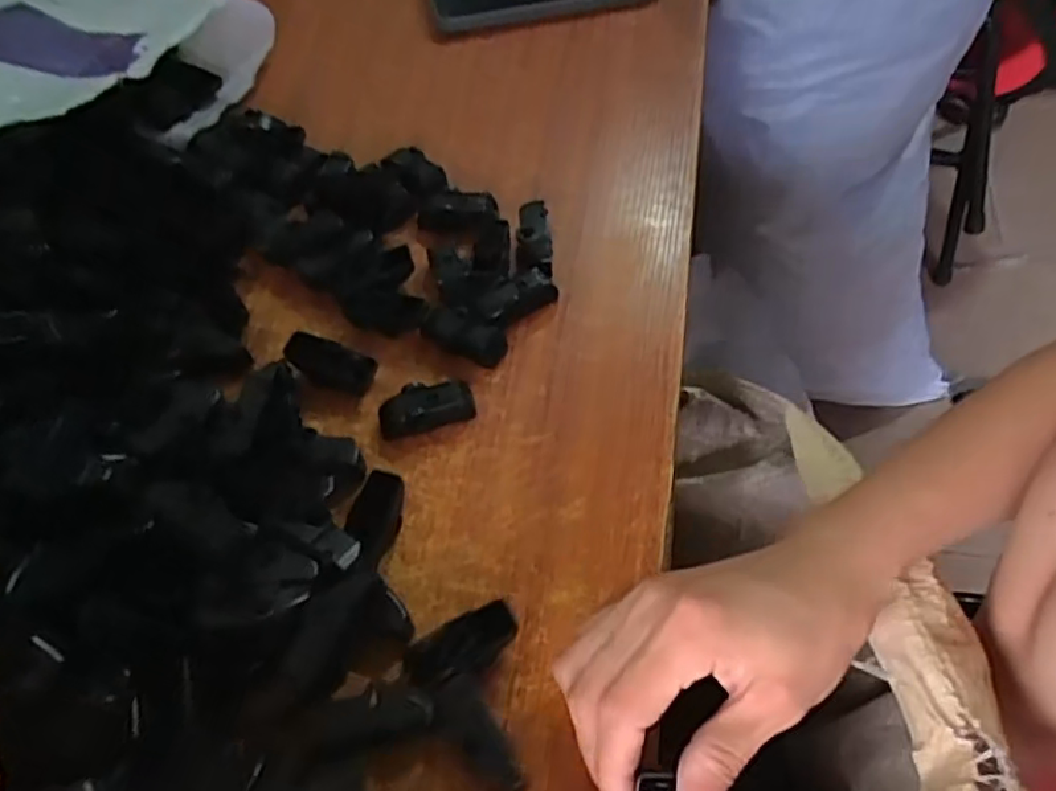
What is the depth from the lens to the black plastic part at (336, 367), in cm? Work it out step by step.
Opposite edges: (283, 349), (374, 379)
True size across the line of sight ≈ 4.8 cm
Apparent size = sqrt((374 - 283)^2 + (379 - 349)^2) = 96 px
Focal length ≈ 780 px
Distance = focal length * true size / apparent size = 780 * 4.8 / 96 = 39.0 cm
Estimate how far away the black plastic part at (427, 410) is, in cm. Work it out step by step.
Opposite edges: (378, 418), (474, 397)
True size across the line of sight ≈ 4.8 cm
Apparent size = sqrt((474 - 378)^2 + (418 - 397)^2) = 98 px
Distance = focal length * true size / apparent size = 780 * 4.8 / 98 = 38.2 cm
